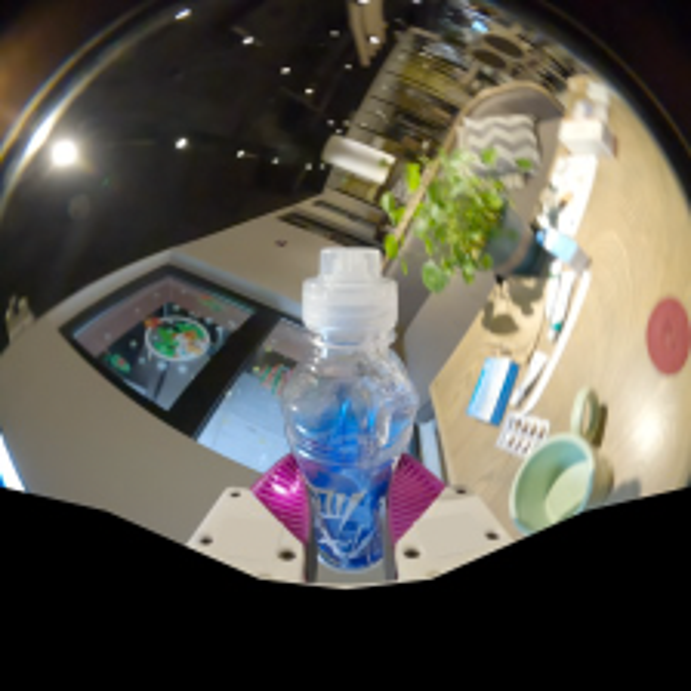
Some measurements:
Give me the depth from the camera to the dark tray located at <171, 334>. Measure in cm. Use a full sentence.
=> The dark tray located at <171, 334> sits 120.4 cm from the camera.
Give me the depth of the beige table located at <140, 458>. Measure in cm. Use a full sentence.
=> The beige table located at <140, 458> sits 57.8 cm from the camera.
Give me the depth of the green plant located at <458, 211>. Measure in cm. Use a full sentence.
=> The green plant located at <458, 211> sits 36.6 cm from the camera.
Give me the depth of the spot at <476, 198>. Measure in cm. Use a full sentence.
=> The spot at <476, 198> sits 34.8 cm from the camera.
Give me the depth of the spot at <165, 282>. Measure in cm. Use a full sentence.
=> The spot at <165, 282> sits 150.3 cm from the camera.
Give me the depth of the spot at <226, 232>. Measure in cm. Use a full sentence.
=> The spot at <226, 232> sits 238.4 cm from the camera.
